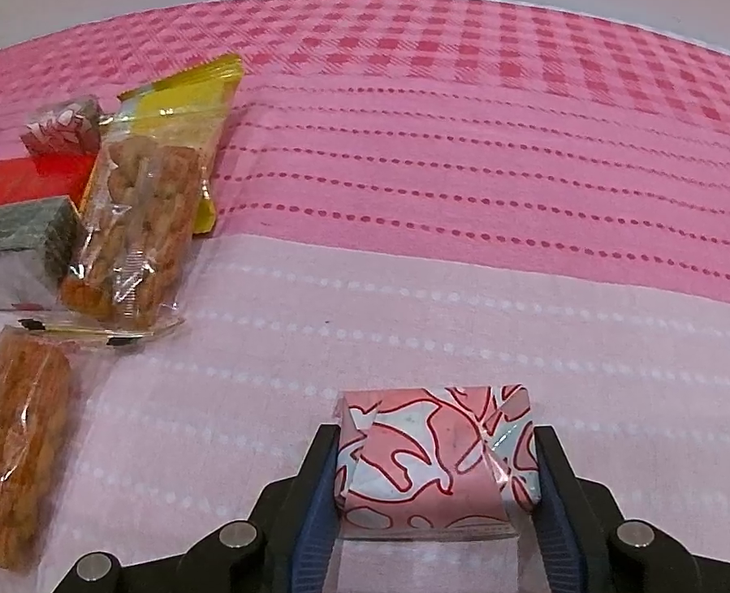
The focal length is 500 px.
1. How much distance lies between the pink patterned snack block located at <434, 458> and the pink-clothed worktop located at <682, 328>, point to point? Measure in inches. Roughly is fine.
About 4 in.
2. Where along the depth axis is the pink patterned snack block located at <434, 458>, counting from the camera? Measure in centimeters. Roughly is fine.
About 10 cm from the camera.
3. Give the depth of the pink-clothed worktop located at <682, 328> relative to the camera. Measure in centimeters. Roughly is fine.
Approximately 14 cm.
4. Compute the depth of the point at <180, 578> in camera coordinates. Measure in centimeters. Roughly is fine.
Around 7 cm.
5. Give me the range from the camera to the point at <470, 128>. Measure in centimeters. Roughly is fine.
The point at <470, 128> sits about 22 cm away.
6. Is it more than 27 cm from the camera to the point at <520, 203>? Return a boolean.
False
